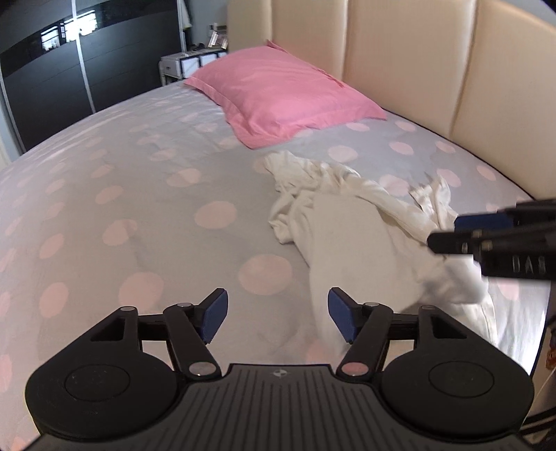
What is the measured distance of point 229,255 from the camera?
372 mm

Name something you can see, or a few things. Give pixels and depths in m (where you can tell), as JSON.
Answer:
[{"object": "dark wardrobe", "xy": [70, 62]}, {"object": "pink pillow", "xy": [278, 93], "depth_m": 0.653}, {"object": "grey sheet", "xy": [138, 207], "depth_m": 0.451}, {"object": "cream padded headboard", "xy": [417, 62], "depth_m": 0.612}, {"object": "crumpled white garment", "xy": [351, 222]}]

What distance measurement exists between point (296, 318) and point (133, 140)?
72.0 cm

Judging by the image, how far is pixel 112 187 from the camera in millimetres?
507

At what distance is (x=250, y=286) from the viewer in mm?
334

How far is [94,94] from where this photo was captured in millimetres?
1543

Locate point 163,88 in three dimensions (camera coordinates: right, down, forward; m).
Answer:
(-0.631, -0.776, 1.153)

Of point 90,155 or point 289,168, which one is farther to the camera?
point 90,155

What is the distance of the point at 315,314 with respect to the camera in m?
0.282

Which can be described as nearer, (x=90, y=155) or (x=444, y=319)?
(x=444, y=319)

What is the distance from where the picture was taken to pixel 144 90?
1818mm

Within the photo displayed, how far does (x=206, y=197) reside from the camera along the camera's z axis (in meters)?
0.467

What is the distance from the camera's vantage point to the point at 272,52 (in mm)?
856

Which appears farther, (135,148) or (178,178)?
(135,148)

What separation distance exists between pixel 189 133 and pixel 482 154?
0.894m

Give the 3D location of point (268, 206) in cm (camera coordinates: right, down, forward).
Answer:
(-1.9, -4.3, 44.8)

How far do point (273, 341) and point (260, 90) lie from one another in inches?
26.20

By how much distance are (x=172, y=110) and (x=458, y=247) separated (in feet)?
3.324
